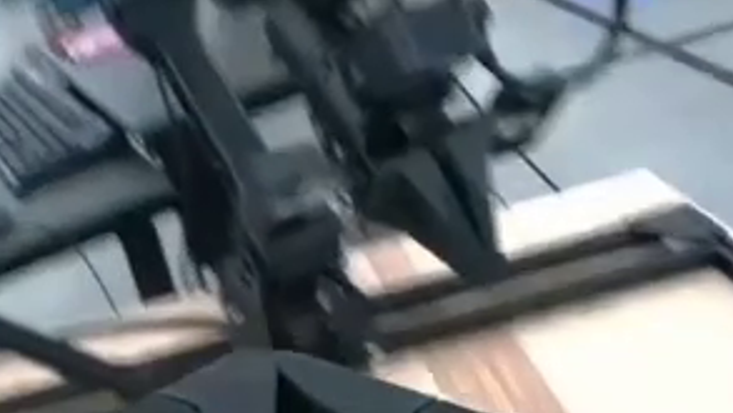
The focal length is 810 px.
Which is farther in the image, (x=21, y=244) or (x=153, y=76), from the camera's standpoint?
(x=153, y=76)

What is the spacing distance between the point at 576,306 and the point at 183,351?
13.92 inches

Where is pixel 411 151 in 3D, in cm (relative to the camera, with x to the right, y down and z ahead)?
(2.1, -2.8, 42.9)

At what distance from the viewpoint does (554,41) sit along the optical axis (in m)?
3.619

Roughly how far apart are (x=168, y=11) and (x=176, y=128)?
0.921ft

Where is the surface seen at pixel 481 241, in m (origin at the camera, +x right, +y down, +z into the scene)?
(0.054, 0.018, 0.421)

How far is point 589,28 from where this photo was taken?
144.44 inches

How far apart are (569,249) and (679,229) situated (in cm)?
9.5

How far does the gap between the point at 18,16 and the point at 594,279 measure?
12.579 feet

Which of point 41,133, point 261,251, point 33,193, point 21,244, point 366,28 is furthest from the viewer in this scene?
point 41,133

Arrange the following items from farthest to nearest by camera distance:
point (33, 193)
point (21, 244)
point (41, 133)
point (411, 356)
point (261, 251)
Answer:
point (41, 133)
point (33, 193)
point (21, 244)
point (411, 356)
point (261, 251)

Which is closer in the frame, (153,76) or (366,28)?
(366,28)

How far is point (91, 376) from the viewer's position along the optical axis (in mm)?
657

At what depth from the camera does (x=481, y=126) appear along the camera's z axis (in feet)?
1.464

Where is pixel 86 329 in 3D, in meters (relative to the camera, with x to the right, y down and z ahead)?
(-0.293, 0.129, 0.817)

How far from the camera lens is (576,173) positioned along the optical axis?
2.690m

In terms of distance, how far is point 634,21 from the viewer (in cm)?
365.2

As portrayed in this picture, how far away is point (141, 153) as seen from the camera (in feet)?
3.371

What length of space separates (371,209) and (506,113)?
0.092 m

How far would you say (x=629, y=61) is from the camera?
11.073 feet

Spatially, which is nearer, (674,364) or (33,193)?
(674,364)

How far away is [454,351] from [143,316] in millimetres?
319

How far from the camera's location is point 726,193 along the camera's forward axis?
2.491m
